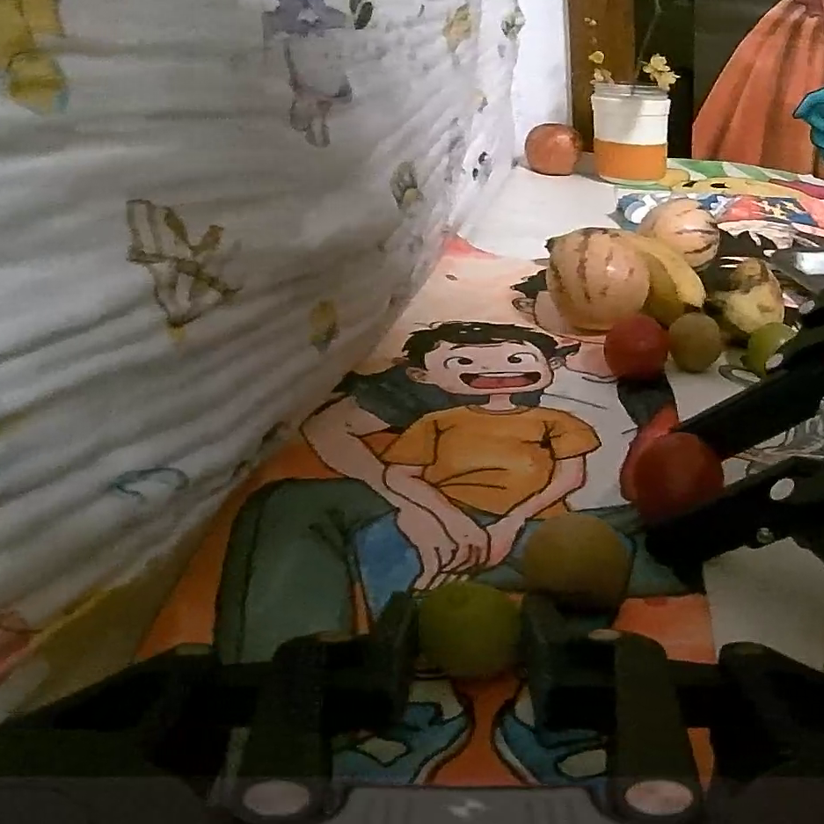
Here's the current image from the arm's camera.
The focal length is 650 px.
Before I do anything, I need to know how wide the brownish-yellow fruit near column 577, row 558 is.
Maybe 1.1 inches.
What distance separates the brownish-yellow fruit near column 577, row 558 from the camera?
Maybe 6.3 inches.
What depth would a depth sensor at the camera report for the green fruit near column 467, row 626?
Estimated at 5.6 inches.
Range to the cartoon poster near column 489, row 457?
Roughly 9.2 inches from the viewpoint.
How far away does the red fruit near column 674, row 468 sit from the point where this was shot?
I'd say 7.3 inches.
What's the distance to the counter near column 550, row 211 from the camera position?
Approximately 20.8 inches.
